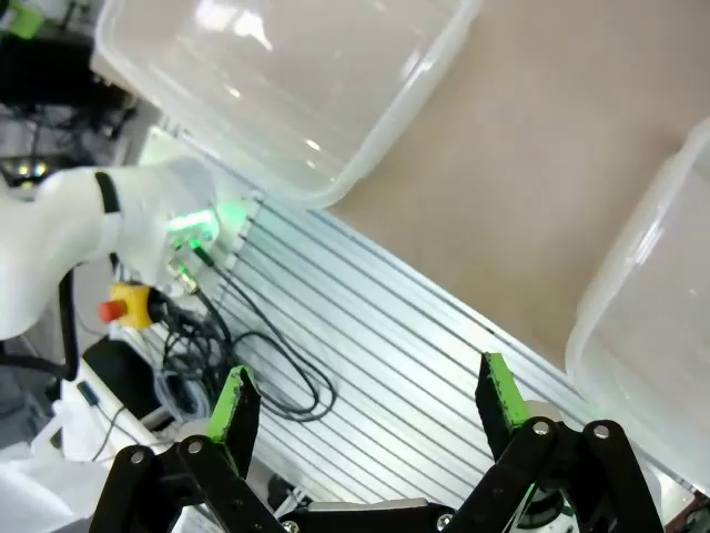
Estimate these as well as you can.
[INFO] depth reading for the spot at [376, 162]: 354 mm
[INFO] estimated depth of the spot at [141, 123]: 1537 mm
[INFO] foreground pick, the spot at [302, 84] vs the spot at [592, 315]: the spot at [592, 315]
